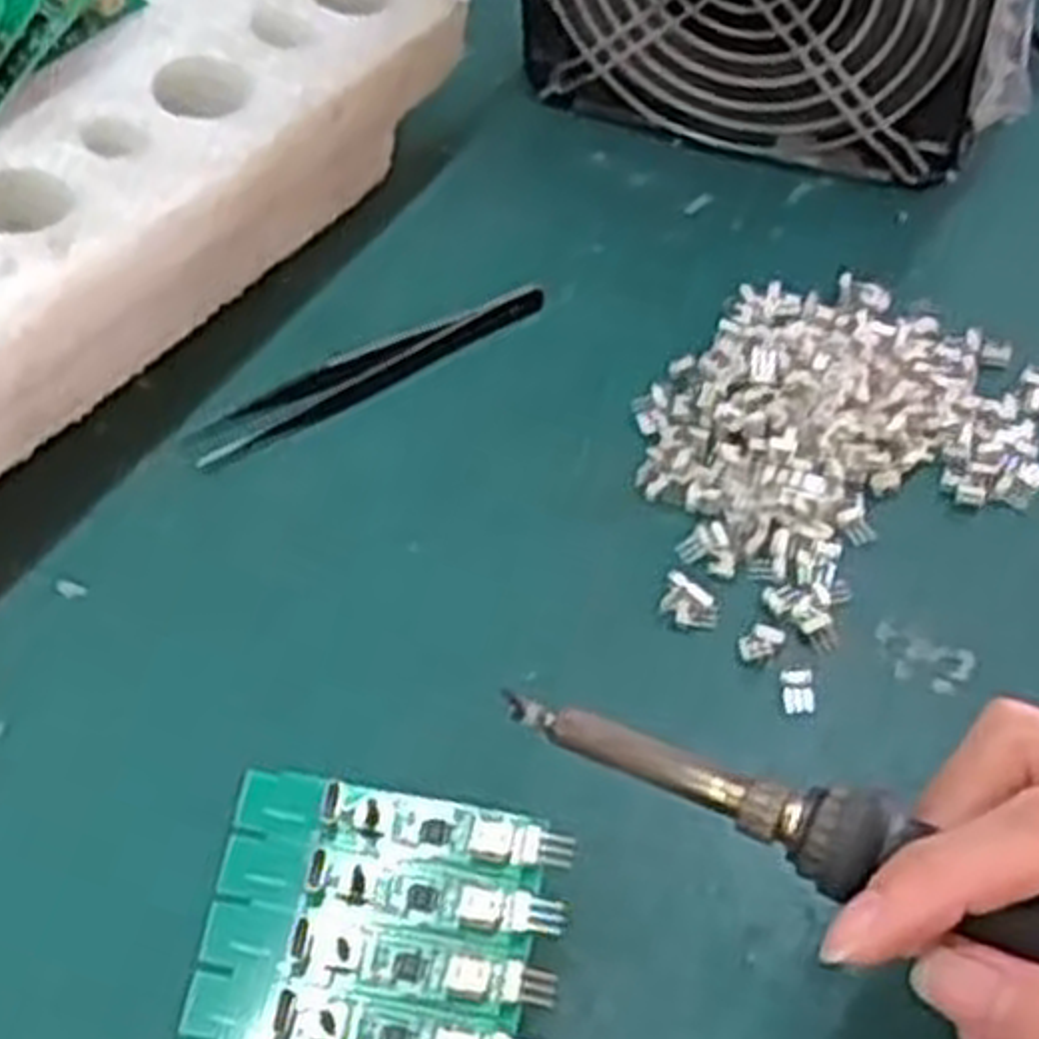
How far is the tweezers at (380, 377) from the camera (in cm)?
46.7
